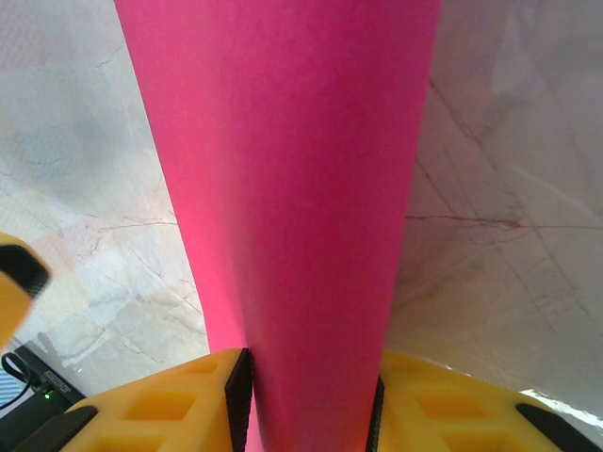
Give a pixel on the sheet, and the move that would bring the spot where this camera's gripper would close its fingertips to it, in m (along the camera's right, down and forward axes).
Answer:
(292,169), offset (-0.002, -0.045, -0.028)

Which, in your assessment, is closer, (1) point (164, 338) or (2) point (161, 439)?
(2) point (161, 439)

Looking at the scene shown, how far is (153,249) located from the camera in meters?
0.144

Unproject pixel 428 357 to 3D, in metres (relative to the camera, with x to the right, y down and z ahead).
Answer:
(0.032, 0.032, 0.091)

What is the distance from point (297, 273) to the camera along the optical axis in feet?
0.232

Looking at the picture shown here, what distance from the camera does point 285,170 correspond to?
6.6 cm

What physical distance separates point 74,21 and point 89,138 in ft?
0.132

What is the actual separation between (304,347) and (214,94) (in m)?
0.055

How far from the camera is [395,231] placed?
0.068 meters

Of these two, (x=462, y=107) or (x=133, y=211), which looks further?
(x=133, y=211)

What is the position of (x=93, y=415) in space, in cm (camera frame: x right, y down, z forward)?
(-3.4, 3.2, 6.1)

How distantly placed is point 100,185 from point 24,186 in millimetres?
81

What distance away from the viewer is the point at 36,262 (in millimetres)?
113

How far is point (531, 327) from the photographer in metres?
0.072

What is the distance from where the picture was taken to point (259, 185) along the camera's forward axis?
0.235 ft

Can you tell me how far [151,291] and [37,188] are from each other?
0.277ft

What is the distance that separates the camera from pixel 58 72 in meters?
0.125

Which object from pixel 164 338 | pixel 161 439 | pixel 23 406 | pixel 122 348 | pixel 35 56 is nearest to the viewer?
pixel 161 439
